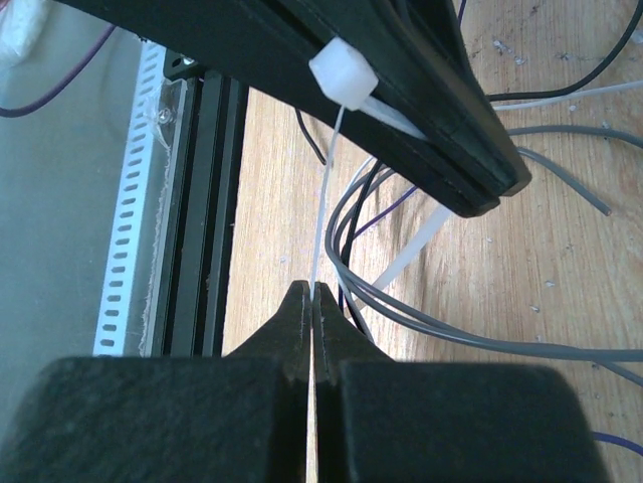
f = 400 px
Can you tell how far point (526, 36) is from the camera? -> 7.1in
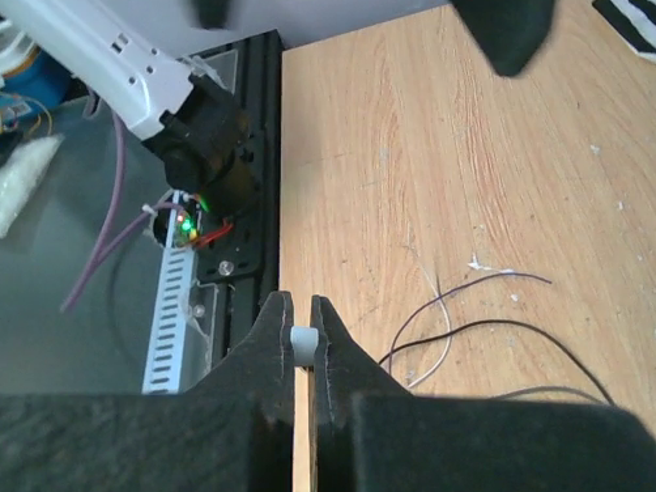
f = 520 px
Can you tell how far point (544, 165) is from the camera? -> 19.2in
